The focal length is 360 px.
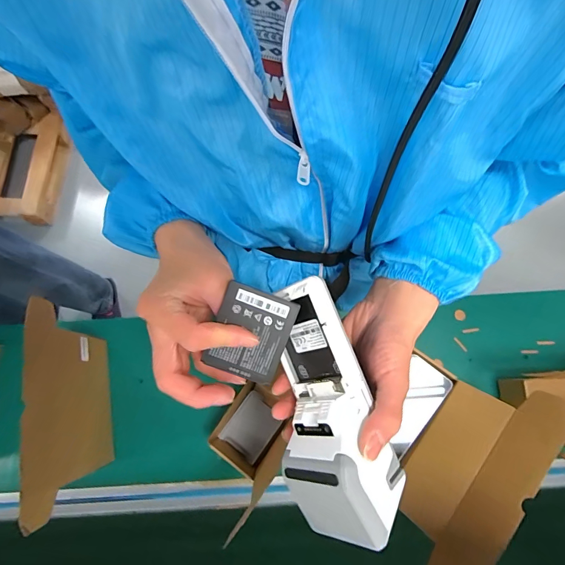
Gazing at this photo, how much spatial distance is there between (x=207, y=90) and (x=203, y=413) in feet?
1.890

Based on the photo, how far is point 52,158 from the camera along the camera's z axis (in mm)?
1623

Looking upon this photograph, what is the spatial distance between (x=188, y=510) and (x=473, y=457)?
47.6 centimetres

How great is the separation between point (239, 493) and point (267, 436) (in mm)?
107

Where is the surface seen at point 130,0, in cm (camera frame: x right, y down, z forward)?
(-8.5, -15.7, 20.1)

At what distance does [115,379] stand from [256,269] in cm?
38.9

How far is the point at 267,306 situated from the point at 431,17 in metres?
0.212

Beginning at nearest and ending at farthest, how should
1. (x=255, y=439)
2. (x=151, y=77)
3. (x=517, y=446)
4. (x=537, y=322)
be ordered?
(x=151, y=77)
(x=517, y=446)
(x=255, y=439)
(x=537, y=322)

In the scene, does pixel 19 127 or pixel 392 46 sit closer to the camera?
pixel 392 46

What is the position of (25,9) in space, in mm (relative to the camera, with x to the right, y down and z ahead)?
(-149, -159, 209)

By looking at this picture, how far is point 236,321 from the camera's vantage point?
0.299 metres

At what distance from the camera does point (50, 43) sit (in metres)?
0.223

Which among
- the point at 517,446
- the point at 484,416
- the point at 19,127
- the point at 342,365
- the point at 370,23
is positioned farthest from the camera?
the point at 19,127

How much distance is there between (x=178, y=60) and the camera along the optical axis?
0.231 meters

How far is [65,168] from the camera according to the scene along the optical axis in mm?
1669

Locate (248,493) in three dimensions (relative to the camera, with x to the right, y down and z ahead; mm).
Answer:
(-58, 360, 616)

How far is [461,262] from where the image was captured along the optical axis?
329mm

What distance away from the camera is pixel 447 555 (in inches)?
18.09

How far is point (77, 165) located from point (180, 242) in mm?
1725

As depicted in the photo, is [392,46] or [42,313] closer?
[392,46]

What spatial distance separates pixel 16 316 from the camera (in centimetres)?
119.7

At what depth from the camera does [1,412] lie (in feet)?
2.327

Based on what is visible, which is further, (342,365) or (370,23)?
(342,365)
